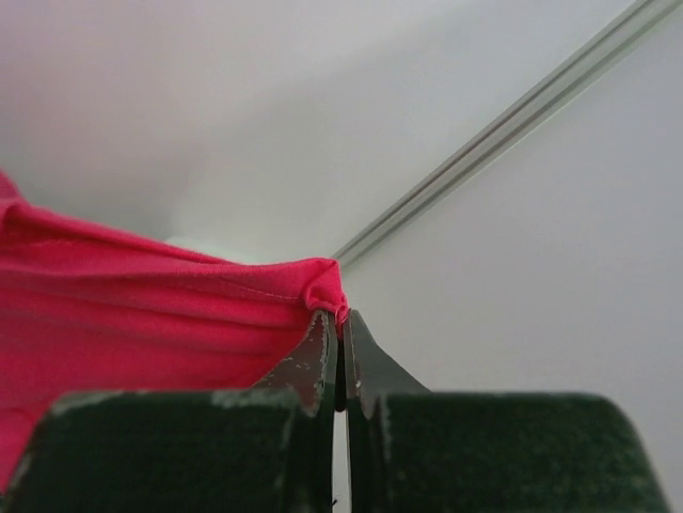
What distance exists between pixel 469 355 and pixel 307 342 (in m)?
0.420

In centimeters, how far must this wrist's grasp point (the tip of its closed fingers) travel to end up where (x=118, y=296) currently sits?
8.9

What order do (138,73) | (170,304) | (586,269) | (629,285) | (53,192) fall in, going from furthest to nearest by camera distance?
(53,192)
(138,73)
(586,269)
(629,285)
(170,304)

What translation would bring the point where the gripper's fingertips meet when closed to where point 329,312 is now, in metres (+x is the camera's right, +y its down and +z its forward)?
(-0.003, -0.003, -0.016)

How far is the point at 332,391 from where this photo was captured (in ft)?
0.249

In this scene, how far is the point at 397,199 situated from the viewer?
635 mm

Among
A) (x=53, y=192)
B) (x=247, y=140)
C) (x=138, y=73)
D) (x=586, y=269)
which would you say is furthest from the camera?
(x=53, y=192)

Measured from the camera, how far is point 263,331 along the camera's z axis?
0.161 m

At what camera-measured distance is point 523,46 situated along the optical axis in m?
0.463

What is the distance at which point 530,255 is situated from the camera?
47.1cm

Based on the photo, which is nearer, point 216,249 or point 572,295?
point 572,295

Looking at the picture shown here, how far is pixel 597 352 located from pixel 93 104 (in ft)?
1.957

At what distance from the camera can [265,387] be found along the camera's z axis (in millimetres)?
78

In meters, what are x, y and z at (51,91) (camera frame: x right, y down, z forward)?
(-0.328, -0.189, 0.461)

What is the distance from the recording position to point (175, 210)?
0.618 meters

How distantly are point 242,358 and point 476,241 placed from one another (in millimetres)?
430

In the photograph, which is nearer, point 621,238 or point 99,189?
point 621,238

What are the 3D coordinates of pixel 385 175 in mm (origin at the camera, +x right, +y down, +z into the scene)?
(57, -121, 595)

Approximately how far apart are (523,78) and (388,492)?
0.559m

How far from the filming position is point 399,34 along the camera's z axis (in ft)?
1.455

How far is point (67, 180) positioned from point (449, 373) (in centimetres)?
55.9

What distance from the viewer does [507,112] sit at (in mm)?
526

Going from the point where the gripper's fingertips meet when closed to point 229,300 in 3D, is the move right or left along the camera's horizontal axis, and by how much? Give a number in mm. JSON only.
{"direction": "left", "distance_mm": 43}

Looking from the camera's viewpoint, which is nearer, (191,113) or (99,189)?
(191,113)

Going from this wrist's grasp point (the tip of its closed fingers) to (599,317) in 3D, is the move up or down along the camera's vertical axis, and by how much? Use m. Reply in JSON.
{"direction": "down", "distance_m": 0.035}

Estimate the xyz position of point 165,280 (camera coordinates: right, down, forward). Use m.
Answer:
(-0.070, 0.007, 0.161)

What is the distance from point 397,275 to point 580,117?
30.7 cm
